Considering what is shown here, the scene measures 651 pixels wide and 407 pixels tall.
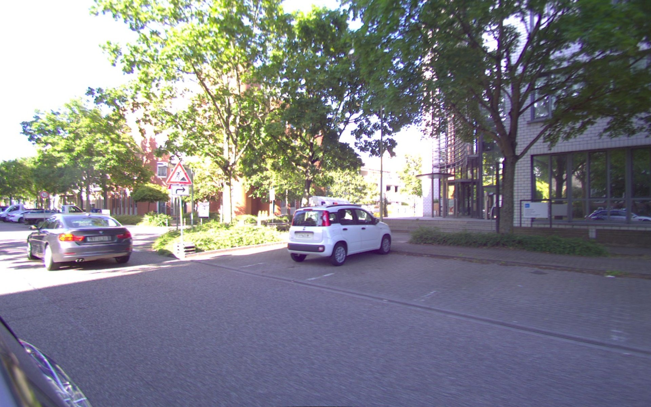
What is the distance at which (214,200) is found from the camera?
40970mm

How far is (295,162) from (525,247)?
11143 mm

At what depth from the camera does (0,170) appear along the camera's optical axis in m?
55.3

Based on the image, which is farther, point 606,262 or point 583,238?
point 583,238

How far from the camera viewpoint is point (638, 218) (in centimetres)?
1282

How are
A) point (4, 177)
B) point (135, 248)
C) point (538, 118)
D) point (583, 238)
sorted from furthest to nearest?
point (4, 177) > point (538, 118) > point (583, 238) > point (135, 248)

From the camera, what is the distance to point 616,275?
6900 millimetres

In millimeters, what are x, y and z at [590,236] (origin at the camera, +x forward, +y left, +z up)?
(11143, -8900, -1101)

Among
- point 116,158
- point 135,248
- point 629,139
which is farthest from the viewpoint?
point 116,158

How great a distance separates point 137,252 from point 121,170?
85.8ft

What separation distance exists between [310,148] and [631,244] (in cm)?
1506

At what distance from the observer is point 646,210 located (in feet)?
41.6

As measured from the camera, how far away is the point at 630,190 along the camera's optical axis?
42.7 ft

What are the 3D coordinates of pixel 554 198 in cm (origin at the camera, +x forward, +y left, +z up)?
(1462, -1010, 15)

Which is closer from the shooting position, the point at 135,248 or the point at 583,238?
the point at 135,248

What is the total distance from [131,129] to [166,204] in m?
9.82

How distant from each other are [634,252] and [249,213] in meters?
37.4

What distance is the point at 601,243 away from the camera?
1096cm

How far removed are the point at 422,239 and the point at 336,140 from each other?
5270 mm

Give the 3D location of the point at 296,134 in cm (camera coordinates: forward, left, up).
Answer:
(2122, 148, 415)

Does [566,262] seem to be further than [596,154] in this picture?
No

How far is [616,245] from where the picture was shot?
421 inches

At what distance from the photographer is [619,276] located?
6865 millimetres
